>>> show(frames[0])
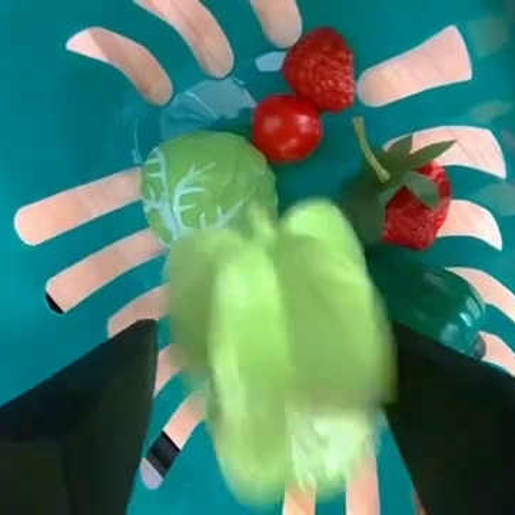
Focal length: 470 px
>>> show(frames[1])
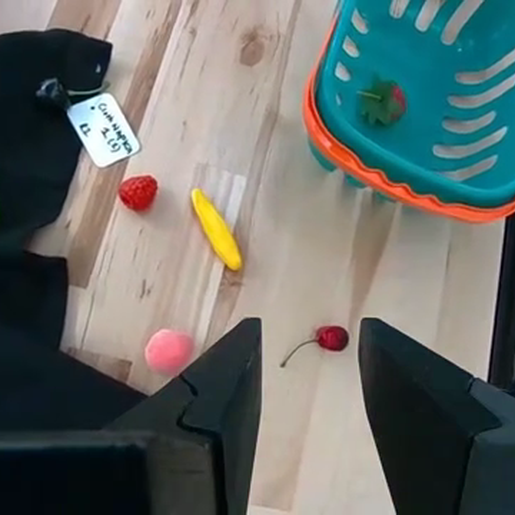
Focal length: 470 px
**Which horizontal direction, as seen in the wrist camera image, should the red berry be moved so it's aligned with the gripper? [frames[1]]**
Right

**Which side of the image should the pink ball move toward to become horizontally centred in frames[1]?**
Right

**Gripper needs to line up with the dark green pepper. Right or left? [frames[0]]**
Right

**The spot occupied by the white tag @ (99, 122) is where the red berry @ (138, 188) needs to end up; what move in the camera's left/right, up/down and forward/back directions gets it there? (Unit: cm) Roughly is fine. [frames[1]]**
Left 3 cm, up 5 cm, forward 2 cm

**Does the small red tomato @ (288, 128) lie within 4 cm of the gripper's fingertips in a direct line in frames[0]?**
No

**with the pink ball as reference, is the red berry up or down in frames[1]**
Up

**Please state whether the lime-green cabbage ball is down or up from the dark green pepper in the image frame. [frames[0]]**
Up

